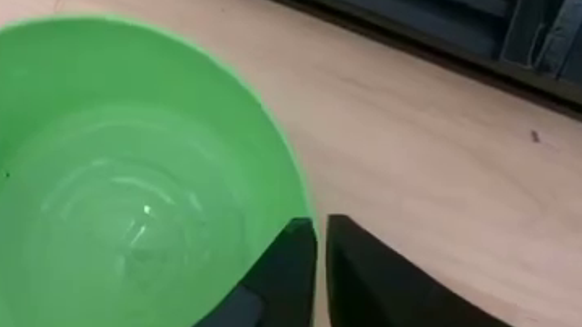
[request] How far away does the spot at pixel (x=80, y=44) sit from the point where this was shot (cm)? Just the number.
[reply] 13.3
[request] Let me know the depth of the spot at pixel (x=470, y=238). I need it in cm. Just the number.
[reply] 16.6
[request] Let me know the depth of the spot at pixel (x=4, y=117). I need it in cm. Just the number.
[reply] 14.0
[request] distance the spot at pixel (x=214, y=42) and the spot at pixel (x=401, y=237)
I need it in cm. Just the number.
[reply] 8.8
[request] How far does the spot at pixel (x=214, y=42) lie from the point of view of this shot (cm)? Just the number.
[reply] 17.2
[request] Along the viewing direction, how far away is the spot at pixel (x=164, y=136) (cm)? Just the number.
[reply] 15.3
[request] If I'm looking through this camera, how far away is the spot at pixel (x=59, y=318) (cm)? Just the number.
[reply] 15.1
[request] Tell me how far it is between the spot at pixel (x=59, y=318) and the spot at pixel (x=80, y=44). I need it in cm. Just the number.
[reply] 8.0
